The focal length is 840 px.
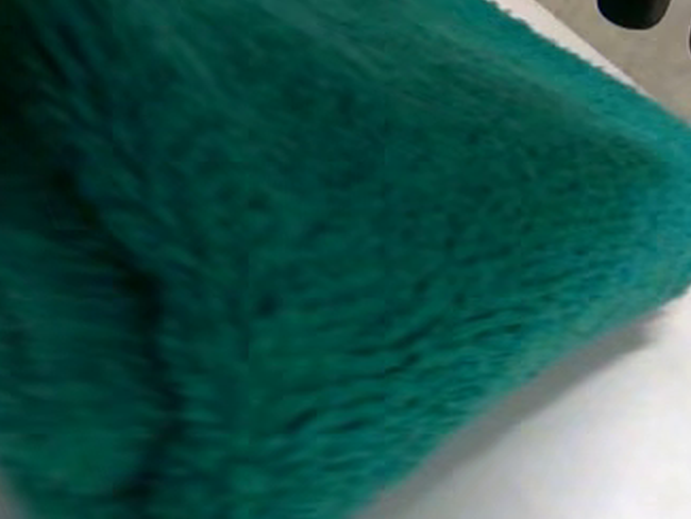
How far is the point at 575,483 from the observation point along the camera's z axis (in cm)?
16.4

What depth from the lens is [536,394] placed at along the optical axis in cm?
18.7

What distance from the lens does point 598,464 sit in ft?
0.574

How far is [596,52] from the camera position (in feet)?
2.395

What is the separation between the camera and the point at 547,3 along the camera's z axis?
2.544 ft

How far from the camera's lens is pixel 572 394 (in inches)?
7.70

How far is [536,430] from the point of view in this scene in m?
0.175

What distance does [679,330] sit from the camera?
263 millimetres
